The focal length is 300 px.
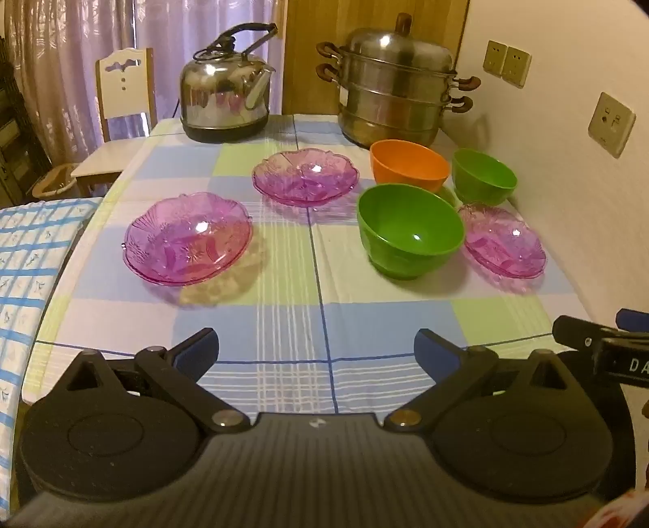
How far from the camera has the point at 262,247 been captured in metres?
0.418

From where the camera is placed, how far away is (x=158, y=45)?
1149mm

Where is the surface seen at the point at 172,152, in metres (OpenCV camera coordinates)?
(-0.325, -0.238, 0.598)

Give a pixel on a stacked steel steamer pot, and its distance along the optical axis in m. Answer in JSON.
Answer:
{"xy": [398, 89], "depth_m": 0.539}

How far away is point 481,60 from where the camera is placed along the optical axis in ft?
1.933

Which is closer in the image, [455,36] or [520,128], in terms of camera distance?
[520,128]

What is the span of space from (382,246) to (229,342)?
0.201 m

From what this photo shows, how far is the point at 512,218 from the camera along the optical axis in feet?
1.540

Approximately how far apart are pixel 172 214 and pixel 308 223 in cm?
21.0

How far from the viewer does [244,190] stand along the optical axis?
51.4 cm

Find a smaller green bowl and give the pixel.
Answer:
[484,175]

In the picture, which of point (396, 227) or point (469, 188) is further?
point (469, 188)

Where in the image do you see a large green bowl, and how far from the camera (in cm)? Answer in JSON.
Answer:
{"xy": [410, 228], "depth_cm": 43.1}

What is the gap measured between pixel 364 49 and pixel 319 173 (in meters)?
0.295

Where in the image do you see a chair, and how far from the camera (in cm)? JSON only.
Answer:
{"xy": [126, 88], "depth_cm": 120.4}

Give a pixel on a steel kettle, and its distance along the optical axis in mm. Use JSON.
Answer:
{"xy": [224, 95], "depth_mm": 567}

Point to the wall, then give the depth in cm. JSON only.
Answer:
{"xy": [564, 182], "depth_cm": 41.7}

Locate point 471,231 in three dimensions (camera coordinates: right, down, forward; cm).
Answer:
(26.9, -4.5, 47.5)

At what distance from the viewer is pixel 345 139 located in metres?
0.696

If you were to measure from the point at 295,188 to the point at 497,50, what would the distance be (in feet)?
2.034

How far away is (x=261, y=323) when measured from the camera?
334 millimetres

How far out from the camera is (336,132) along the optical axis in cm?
72.1

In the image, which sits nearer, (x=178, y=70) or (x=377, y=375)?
(x=377, y=375)
